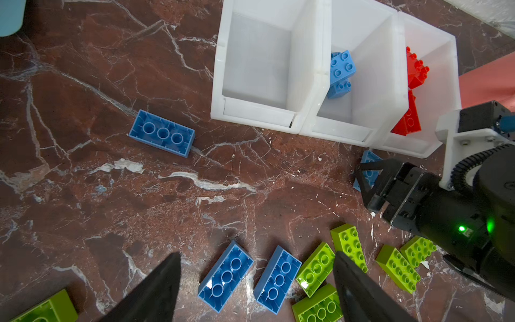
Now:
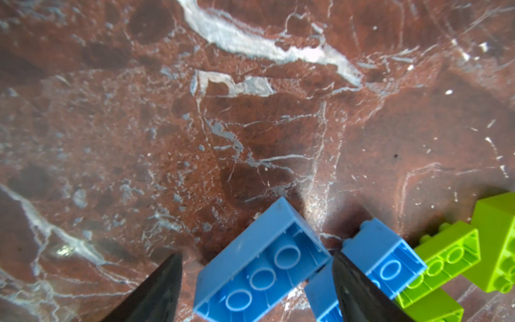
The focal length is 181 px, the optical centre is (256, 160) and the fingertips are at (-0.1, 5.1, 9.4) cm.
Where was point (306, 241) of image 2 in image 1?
[243, 256]
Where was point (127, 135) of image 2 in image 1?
[172, 223]
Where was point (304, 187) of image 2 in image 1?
[243, 235]
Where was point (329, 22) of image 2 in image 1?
[240, 175]
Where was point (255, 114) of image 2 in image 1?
[218, 208]
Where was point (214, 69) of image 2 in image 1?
[203, 196]
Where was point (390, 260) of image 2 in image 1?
[283, 261]
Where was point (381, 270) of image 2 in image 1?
[281, 268]
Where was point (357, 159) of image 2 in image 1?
[263, 219]
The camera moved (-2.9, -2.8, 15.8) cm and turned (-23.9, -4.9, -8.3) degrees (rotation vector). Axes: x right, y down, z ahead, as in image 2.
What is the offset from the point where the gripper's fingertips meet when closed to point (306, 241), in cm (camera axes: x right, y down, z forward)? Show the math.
Match in image 1: (243, 256)
Lens distortion: small, but non-square pixels can throw off triangulation
Depth by eye ≈ 9.4 cm
Right of the camera ≈ 2.6 cm
Down from the camera ≈ 4.0 cm
From the fingertips = (right, down, depth) - fingertips = (2.6, 4.0, 9.4) - (-0.1, 5.1, 9.4) = (2.7, -1.1, 0.0) cm
Between the fingers? maybe
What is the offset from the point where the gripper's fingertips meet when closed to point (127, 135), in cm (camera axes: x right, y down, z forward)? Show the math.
Match in image 1: (172, 223)
Lens distortion: small
Corrected for the turn = (172, 223) rotated by (23.9, 4.9, 8.3) degrees = (191, 134)
Parallax in x = 191 - 127 = 64 px
Pixels from centre = 191 - 256 = -65 px
Depth = (focal length · move right - pixels from centre · move ahead) / parallax = (181 · (-2.9) - (-65) · 15.8) / 64 = (-524.9 - (-1027)) / 64 = 502.1 / 64 = 7.8 cm
Right of the camera = (x - centre x) · depth / focal length = (127 - 256) · 7.8 / 181 = -5.6 cm
Down from the camera = (y - centre y) · depth / focal length = (135 - 160) · 7.8 / 181 = -1.1 cm
From the fingertips = (right, down, depth) - fingertips = (-5.6, -1.1, 7.8) - (-0.1, 5.1, 9.4) = (-5.5, -6.2, -1.6) cm
Between the fingers? no
